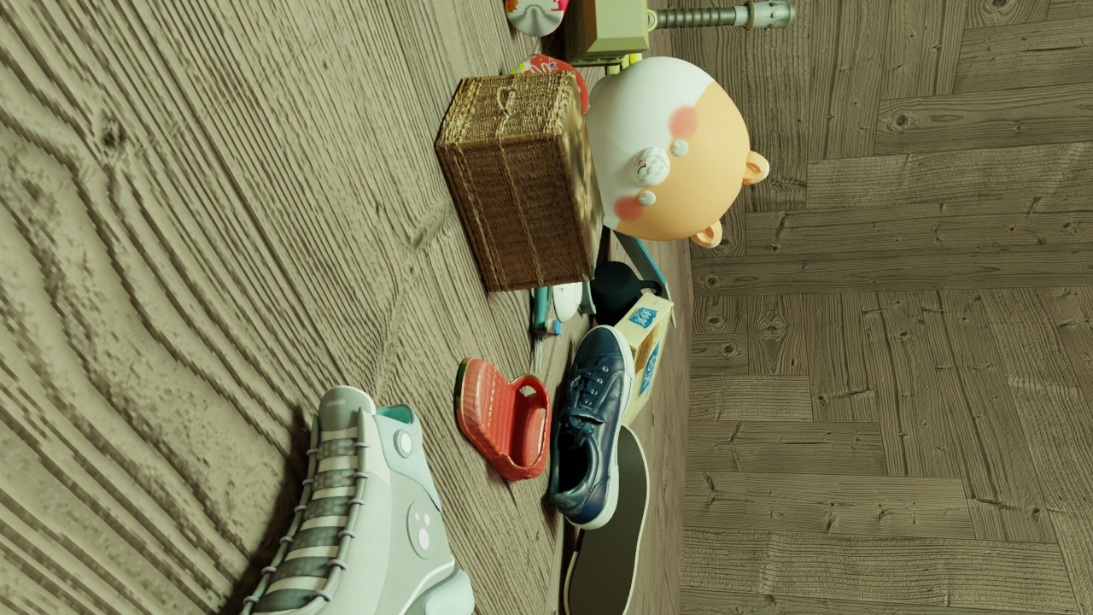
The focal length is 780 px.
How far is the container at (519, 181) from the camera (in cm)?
76.2
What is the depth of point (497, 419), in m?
0.784
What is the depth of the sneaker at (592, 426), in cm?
106.0
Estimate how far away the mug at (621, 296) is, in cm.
130.9
